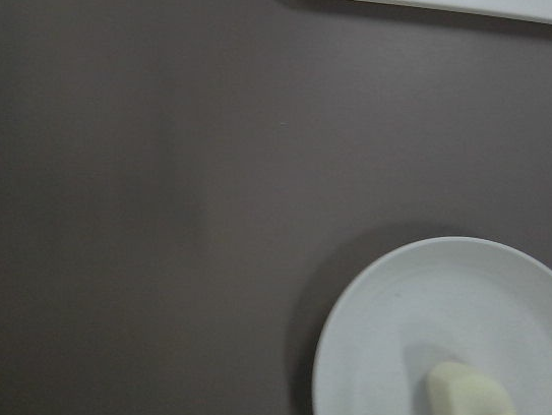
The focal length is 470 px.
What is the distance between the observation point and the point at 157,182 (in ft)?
1.057

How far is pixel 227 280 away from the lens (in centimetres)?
31.6

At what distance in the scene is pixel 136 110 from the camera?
0.328 meters

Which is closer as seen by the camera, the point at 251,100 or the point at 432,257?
the point at 432,257

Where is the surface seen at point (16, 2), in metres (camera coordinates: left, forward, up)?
(0.185, 0.331, 0.146)

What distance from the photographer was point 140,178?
1.055ft

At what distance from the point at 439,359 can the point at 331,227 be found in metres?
0.112

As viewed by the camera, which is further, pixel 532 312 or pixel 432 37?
pixel 432 37

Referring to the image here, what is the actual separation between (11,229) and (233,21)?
21.0 cm

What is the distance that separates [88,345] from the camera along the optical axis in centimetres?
30.3

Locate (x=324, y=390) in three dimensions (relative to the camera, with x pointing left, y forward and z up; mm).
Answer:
(-30, 290, -111)

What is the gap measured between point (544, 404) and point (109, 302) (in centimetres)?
29.3

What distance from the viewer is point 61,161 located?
318 mm

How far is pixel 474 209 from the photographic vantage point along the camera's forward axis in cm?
33.9

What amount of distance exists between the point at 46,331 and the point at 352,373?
197 mm

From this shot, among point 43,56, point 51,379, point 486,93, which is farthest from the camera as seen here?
point 486,93

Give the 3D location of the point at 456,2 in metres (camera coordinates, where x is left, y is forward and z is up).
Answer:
(-0.139, 0.359, 0.157)

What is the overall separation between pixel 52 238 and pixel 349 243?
19.8cm

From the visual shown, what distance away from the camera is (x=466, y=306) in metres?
0.321

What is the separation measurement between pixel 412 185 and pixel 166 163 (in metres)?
0.174

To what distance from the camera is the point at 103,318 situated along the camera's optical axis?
306 millimetres

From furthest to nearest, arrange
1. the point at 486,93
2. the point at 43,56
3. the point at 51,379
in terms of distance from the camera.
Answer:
the point at 486,93 > the point at 43,56 > the point at 51,379

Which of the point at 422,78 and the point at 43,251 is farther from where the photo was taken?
the point at 422,78
